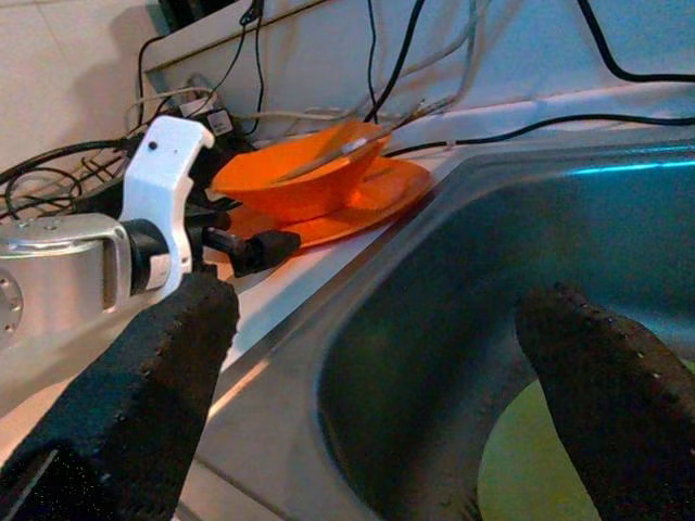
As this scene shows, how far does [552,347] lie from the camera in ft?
0.290

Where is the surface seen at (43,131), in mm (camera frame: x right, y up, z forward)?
(-492, 200, 708)

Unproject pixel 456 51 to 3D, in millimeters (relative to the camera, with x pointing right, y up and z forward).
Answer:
(120, 219, 467)

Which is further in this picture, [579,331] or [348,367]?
[348,367]

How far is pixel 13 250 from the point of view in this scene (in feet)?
0.666

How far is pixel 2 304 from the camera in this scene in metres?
0.197

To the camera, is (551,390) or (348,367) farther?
(348,367)

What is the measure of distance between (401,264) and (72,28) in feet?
2.435

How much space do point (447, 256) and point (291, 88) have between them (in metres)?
0.396

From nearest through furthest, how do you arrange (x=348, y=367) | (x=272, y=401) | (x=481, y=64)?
(x=272, y=401) → (x=348, y=367) → (x=481, y=64)

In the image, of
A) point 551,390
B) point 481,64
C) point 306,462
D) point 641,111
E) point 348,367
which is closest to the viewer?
point 551,390

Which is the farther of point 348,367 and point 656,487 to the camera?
point 348,367

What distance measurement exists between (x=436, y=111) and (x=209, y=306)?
0.497 m

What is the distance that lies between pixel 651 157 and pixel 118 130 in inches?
31.91

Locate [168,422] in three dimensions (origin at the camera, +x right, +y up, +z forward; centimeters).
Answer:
(-2.8, -2.7, 6.8)

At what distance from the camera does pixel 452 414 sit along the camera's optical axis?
359mm

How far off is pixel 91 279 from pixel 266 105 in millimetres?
520

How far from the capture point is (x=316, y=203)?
397 mm

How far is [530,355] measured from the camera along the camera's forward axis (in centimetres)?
9.7

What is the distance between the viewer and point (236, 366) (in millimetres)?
253

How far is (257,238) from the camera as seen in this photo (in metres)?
0.314

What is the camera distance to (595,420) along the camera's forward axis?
76 mm

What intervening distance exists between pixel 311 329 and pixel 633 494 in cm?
21.3
